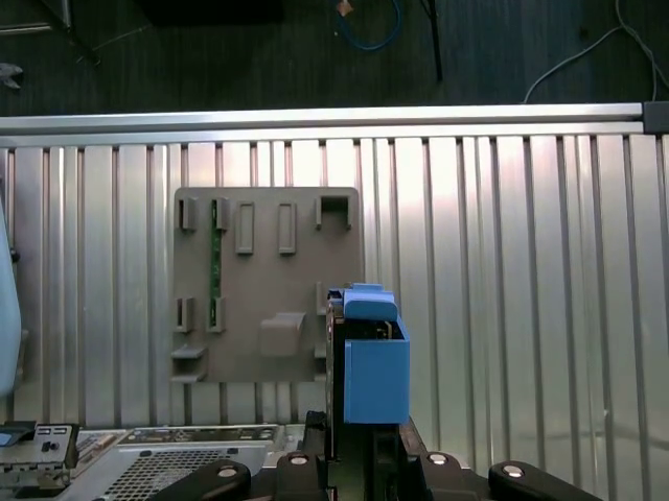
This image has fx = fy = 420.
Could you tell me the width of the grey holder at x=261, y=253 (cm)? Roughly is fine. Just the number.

18

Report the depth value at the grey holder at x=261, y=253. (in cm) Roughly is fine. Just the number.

46

